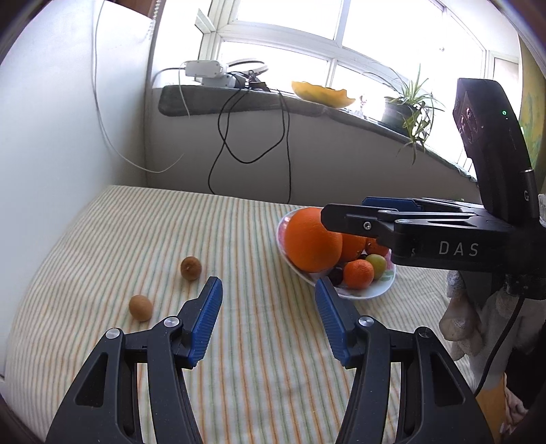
(1) Find the distance between the yellow-green fruit at 377,262 and the camera. Report lengths in inches. Use a full sentence.
Solution: The camera is separated from the yellow-green fruit at 377,262 by 9.4 in.
(2) The spot at pixel 292,137 and the spot at pixel 233,207: which one is nearer to the camera? Use a full sentence.
Solution: Of the spot at pixel 292,137 and the spot at pixel 233,207, the lower depth value goes to the spot at pixel 233,207.
(3) Which would the camera see as farther away: the spot at pixel 300,345 or the spot at pixel 321,138? Use a full sentence.
Solution: Of the spot at pixel 300,345 and the spot at pixel 321,138, the one with the larger depth is the spot at pixel 321,138.
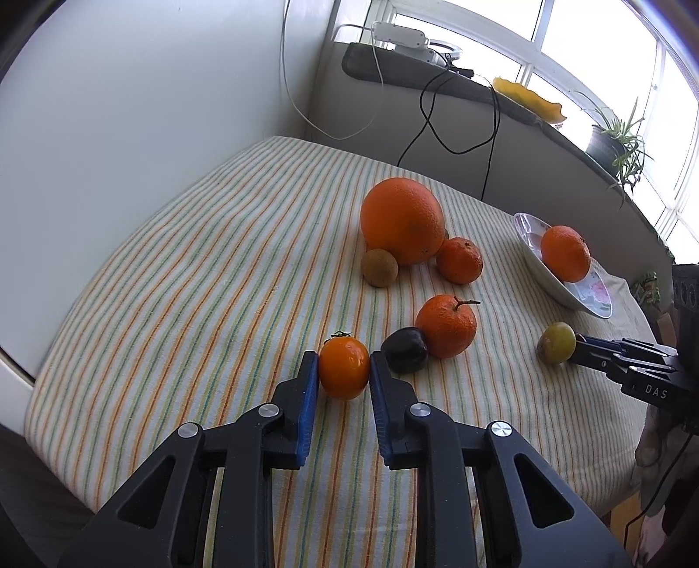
(4) Find the distance between the cloth at 197,262 and the camera. Report lengths in inches. Use a full sentence.
Solution: The camera is separated from the cloth at 197,262 by 6.3 in.
(5) The dark plum at 404,350 and the small brown fruit at 379,268: which one is nearer to the camera? Use a full sentence.
Solution: Of the dark plum at 404,350 and the small brown fruit at 379,268, the lower depth value goes to the dark plum.
(6) Which would the camera see as farther away: the spot at pixel 347,372 or the stemmed mandarin at 446,326? Use a full sentence.
Solution: Of the spot at pixel 347,372 and the stemmed mandarin at 446,326, the one with the larger depth is the stemmed mandarin at 446,326.
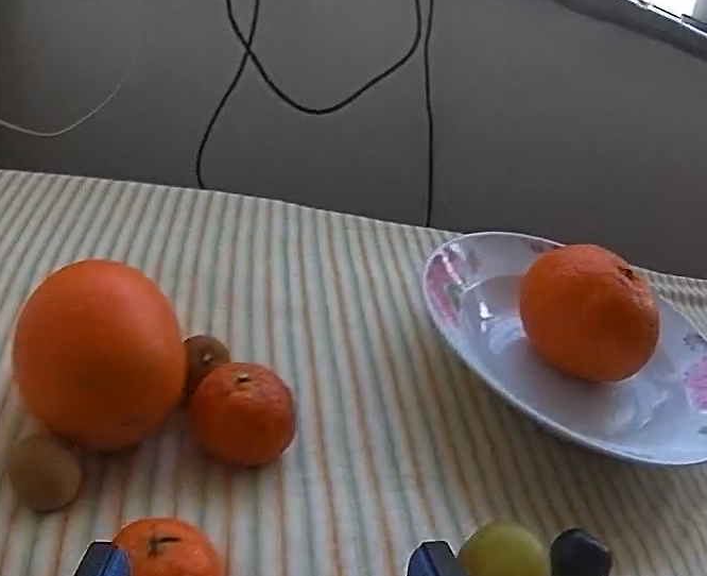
(7) Find the distance between the mandarin at 243,413 and the camera. Report lengths in inches. Use a full sentence.
Solution: The camera is separated from the mandarin at 243,413 by 8.7 in.
(8) The spot at pixel 588,509 and the spot at pixel 621,18: which one is nearer to the camera? Use a full sentence.
Solution: Of the spot at pixel 588,509 and the spot at pixel 621,18, the lower depth value goes to the spot at pixel 588,509.
(9) Which would the camera see as farther away: the spot at pixel 226,285 or the spot at pixel 283,420? Use a full sentence.
Solution: Of the spot at pixel 226,285 and the spot at pixel 283,420, the one with the larger depth is the spot at pixel 226,285.
